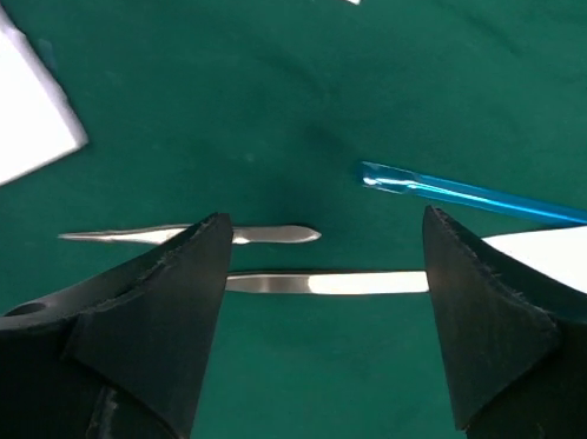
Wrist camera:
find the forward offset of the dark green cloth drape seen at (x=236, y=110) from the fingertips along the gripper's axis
~1.9 inches
